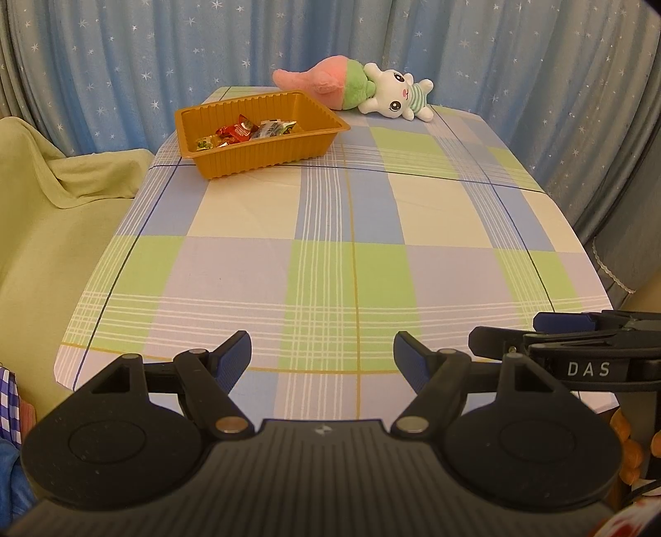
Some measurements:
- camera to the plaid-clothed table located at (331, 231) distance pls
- Somewhere near 0.413 metres.
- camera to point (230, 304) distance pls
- Somewhere near 0.328 metres.
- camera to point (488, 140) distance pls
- Somewhere near 0.678 metres.
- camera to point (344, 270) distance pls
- Somewhere near 0.372 metres.
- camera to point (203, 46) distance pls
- Somewhere near 0.709 metres.
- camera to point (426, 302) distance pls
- Somewhere near 0.350 metres.
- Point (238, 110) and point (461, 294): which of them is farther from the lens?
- Point (238, 110) lies farther out.
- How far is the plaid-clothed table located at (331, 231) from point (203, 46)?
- That's roughly 0.771 metres.
